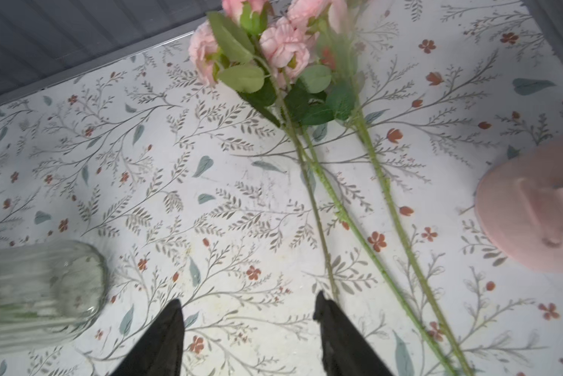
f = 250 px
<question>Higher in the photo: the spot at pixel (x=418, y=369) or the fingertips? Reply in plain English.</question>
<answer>In the photo, the fingertips appear higher than the spot at pixel (x=418, y=369).</answer>
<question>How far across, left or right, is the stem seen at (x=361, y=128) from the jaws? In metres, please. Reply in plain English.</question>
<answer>The left/right gap between the gripper fingers and the stem seen at (x=361, y=128) measures 0.111 metres to the right.</answer>
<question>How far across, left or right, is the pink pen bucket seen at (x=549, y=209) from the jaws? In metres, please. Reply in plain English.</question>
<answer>The left/right gap between the gripper fingers and the pink pen bucket seen at (x=549, y=209) measures 0.176 metres to the right.</answer>
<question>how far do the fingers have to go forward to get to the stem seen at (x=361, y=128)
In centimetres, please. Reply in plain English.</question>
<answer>The axial distance from the jaws to the stem seen at (x=361, y=128) is 19.4 centimetres.</answer>
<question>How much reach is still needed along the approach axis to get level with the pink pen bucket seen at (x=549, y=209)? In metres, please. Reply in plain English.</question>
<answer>The pink pen bucket seen at (x=549, y=209) lies ahead of the gripper tips, along the gripper axis, by 0.064 metres.</answer>
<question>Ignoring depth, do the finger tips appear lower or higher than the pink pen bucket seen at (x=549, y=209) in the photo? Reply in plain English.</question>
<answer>In the photo, the finger tips appear lower than the pink pen bucket seen at (x=549, y=209).</answer>
